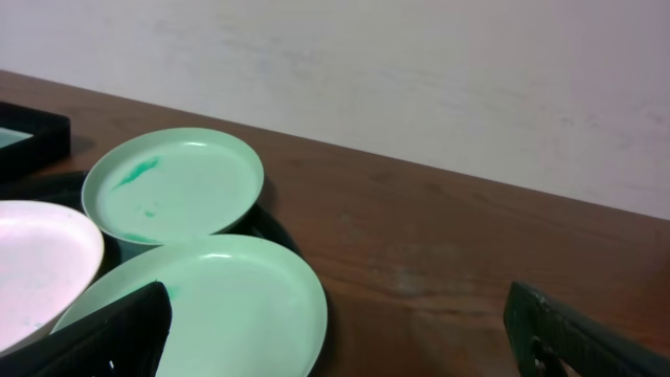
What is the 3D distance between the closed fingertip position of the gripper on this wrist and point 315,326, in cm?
17.5

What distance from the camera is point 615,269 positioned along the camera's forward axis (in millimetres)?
428

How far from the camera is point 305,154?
0.57 m

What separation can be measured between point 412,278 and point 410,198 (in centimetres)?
16.5

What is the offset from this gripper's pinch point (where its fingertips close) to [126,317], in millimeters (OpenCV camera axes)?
(-47, -5, -18)

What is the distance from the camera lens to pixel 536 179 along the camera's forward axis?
58.7 centimetres

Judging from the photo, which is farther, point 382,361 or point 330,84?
point 330,84

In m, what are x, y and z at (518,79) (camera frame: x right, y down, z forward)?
(0.285, -0.165, 0.515)

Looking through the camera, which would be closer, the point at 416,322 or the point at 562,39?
the point at 416,322

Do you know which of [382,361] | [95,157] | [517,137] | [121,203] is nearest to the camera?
[382,361]

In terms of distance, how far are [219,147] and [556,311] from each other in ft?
1.37

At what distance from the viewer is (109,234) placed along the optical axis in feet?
1.01

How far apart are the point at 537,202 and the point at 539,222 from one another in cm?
7.0

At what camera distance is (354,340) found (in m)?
0.28

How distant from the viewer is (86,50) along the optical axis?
0.62 m

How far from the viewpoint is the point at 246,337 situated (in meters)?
0.26

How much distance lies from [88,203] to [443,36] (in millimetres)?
504

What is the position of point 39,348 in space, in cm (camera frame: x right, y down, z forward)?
(-5.2, 2.9, 6.0)

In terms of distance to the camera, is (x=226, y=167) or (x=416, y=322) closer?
(x=416, y=322)

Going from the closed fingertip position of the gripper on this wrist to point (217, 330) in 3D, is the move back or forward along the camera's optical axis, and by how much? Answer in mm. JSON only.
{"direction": "forward", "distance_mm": 164}

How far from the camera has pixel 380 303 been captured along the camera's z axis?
1.046 feet

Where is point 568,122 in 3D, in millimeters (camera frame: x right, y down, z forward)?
(375, -103, 532)

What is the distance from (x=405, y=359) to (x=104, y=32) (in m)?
0.70

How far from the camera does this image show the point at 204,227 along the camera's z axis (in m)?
0.34

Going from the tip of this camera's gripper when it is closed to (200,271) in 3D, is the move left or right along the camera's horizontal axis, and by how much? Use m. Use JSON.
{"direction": "left", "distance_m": 0.115}

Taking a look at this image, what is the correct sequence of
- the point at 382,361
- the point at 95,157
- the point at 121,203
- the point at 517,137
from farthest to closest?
the point at 517,137 → the point at 95,157 → the point at 121,203 → the point at 382,361

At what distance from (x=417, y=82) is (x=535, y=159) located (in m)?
0.24
